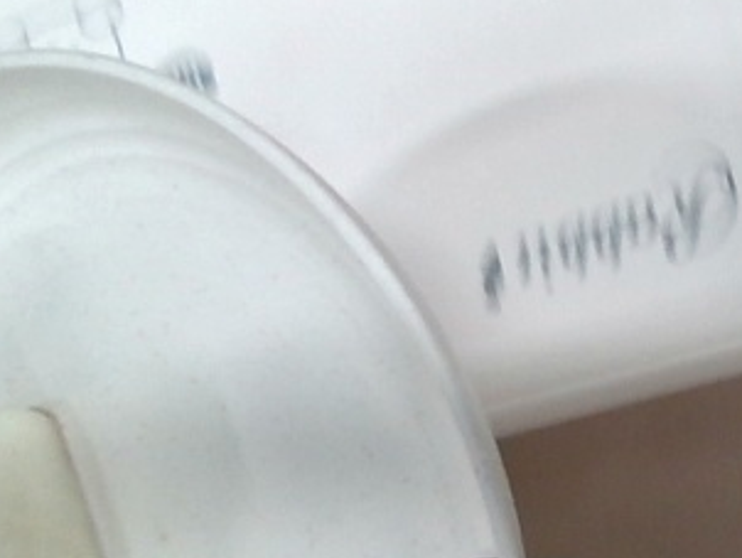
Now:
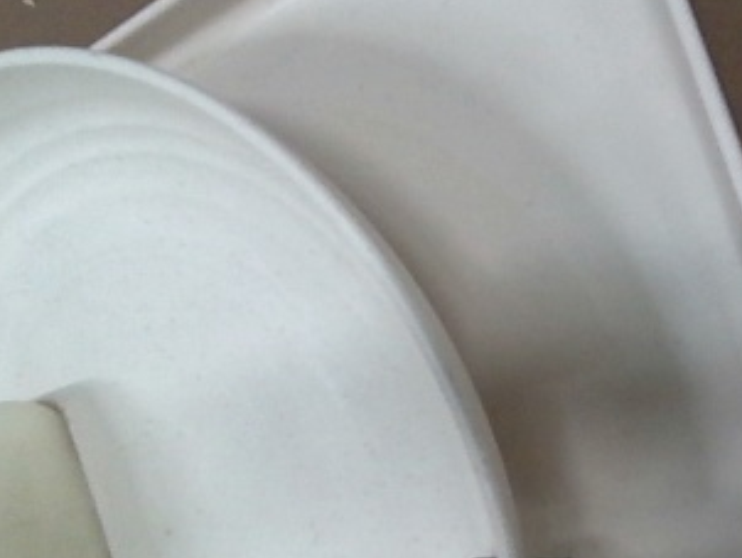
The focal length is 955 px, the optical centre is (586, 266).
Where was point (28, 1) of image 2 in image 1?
out of view
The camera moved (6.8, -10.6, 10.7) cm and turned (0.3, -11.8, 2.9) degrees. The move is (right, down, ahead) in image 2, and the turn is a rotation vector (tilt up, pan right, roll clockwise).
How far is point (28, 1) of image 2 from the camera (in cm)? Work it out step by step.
Match in image 1: out of view, so can't triangulate
Depth ≈ 23.6 cm
